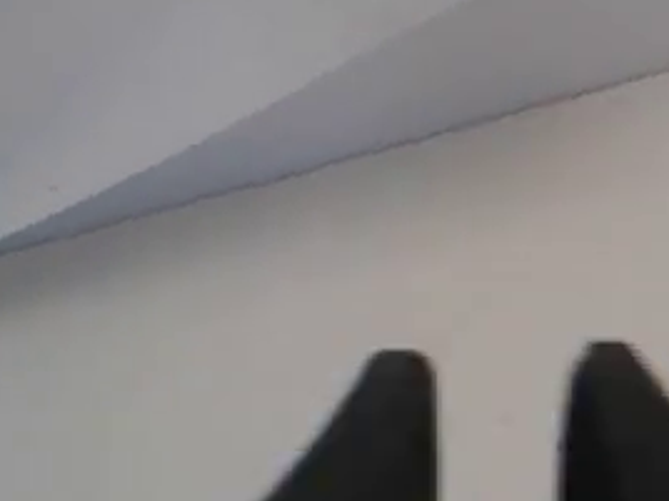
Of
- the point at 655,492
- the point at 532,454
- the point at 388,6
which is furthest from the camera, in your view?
the point at 388,6

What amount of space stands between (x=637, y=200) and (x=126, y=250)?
0.258m

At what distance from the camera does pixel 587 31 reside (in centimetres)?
59.5

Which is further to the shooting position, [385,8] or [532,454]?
[385,8]

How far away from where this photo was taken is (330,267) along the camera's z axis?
1.890 ft

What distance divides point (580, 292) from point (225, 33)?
0.631 feet

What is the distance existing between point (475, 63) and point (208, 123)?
5.26 inches

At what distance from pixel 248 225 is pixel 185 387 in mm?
110

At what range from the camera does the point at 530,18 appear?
0.586 m

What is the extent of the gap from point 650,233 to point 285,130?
19.4cm

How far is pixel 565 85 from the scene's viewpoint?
2.028 ft

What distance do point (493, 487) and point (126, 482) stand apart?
150 mm

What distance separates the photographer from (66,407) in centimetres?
55.4

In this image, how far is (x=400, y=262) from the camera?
564mm

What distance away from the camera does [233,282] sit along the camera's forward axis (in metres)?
0.589

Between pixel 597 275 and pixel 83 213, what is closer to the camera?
pixel 597 275

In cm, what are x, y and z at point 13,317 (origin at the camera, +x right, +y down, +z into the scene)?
(-15.2, 3.1, 62.0)

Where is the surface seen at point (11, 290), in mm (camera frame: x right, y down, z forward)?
(-158, 19, 639)

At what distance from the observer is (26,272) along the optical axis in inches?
25.50

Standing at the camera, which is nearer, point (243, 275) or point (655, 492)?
point (655, 492)

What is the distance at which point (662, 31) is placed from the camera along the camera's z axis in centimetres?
60.0

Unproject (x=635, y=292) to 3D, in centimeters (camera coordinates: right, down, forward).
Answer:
(12.4, 1.8, 50.1)

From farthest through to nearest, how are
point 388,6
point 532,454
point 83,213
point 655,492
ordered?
point 83,213 → point 388,6 → point 532,454 → point 655,492
